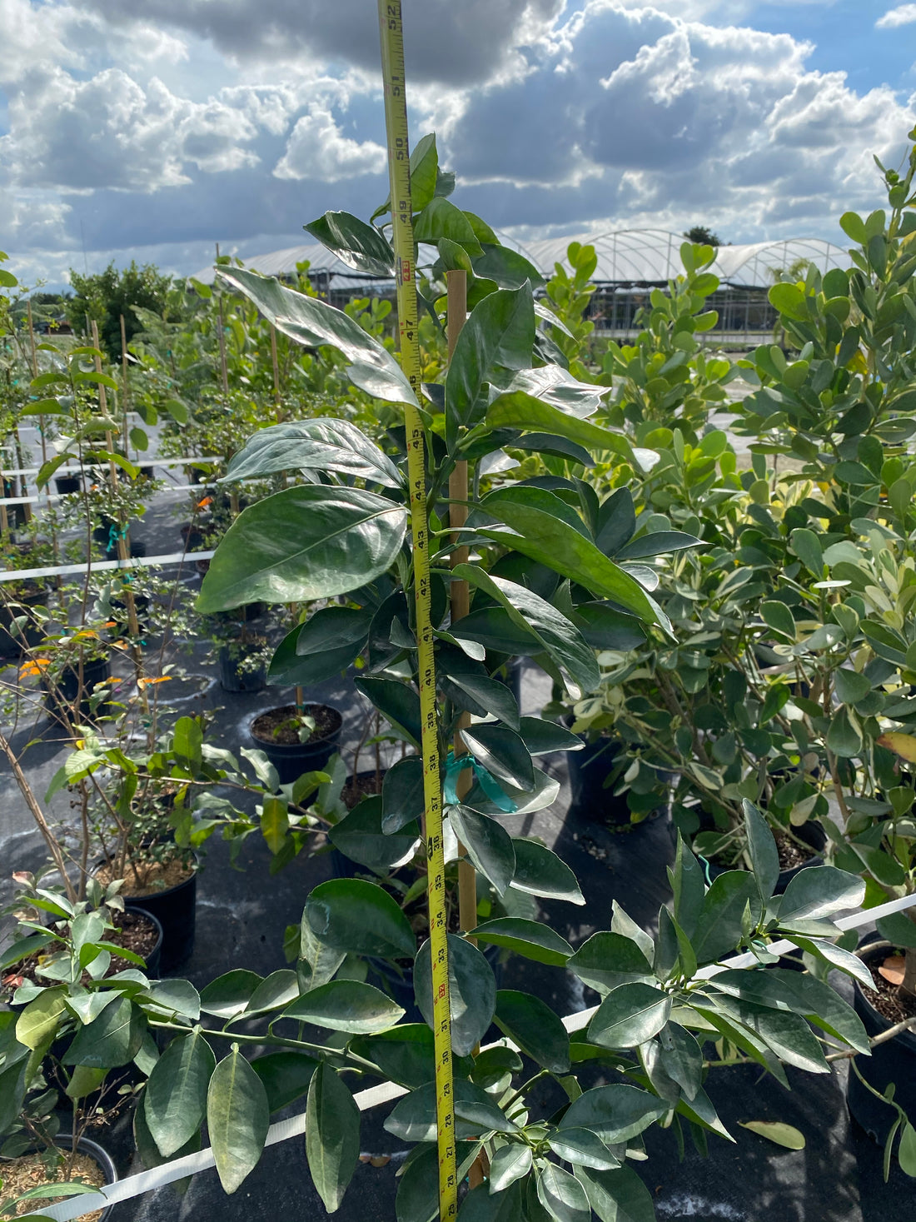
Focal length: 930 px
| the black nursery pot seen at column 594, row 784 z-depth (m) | 1.68 |
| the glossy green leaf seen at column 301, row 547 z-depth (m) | 0.55 |
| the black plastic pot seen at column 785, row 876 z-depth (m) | 1.36 |
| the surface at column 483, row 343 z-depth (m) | 0.62 |
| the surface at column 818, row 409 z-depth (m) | 1.25 |
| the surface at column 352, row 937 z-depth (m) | 0.71 |
